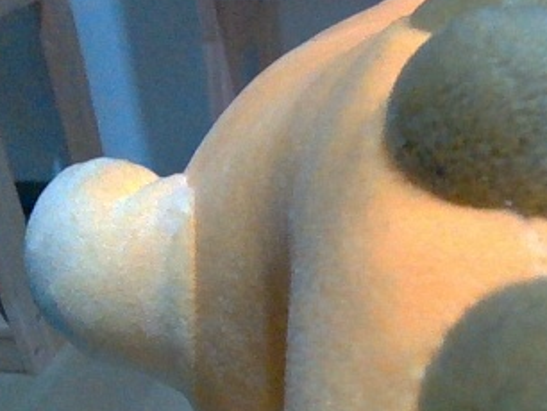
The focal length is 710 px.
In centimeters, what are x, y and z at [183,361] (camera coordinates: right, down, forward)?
(-1.6, 2.8, 12.8)

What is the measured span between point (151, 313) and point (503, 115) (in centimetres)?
8.9

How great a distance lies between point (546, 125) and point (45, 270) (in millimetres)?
112

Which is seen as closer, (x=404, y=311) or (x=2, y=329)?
(x=404, y=311)

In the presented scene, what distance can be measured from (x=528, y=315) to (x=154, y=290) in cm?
8.9

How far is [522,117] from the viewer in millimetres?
55

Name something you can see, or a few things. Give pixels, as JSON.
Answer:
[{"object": "plush animal", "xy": [340, 277]}]

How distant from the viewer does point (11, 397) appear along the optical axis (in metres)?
0.908

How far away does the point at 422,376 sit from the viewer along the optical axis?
5.4 centimetres

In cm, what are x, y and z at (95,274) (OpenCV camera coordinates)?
(-3.2, 1.3, 13.7)

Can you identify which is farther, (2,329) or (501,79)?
(2,329)

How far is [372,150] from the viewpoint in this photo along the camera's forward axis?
66 millimetres

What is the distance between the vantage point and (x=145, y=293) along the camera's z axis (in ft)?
0.429

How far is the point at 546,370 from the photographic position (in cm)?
4.7

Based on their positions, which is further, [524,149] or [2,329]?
[2,329]

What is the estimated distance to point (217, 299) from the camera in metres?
0.119

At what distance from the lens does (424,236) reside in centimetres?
5.8
